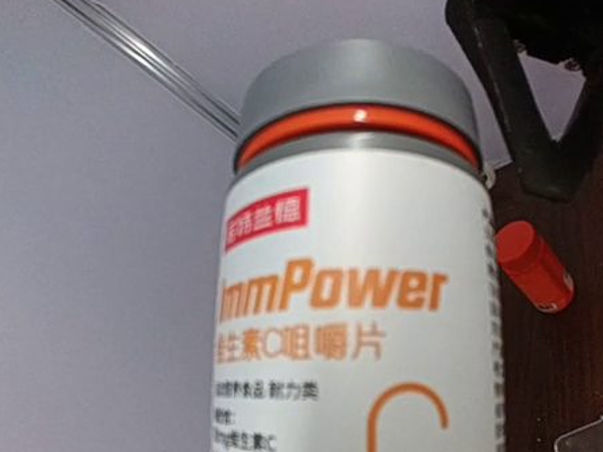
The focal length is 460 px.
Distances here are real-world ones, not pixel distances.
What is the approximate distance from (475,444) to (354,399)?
0.020 meters

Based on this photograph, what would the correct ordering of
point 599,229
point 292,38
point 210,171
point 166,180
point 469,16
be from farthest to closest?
point 210,171
point 166,180
point 292,38
point 599,229
point 469,16

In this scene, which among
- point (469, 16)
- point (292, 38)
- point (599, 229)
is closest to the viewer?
point (469, 16)

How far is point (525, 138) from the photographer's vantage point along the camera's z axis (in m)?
0.110

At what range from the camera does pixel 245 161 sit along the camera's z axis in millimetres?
80

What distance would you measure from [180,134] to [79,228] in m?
0.271

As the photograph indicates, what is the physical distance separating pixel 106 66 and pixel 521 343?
81.8 cm

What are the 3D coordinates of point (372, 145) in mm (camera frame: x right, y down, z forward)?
(11, -12, 67)

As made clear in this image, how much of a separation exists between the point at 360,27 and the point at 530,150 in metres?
0.629

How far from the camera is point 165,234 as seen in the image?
0.736 metres

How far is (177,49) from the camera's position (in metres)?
0.811

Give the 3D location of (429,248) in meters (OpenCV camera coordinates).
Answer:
(0.018, 0.003, 0.063)

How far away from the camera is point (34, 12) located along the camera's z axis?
71.5 cm

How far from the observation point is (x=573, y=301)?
43.3 centimetres

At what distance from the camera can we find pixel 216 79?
2.748ft

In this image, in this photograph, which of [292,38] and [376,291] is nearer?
[376,291]

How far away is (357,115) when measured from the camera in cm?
7.0

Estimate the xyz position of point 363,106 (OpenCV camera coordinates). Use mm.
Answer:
(10, -19, 71)

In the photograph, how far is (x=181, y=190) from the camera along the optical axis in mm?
787

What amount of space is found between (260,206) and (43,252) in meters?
0.653

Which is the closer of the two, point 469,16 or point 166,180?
point 469,16

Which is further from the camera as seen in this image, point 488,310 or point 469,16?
point 469,16

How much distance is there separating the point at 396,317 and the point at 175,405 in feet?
2.157
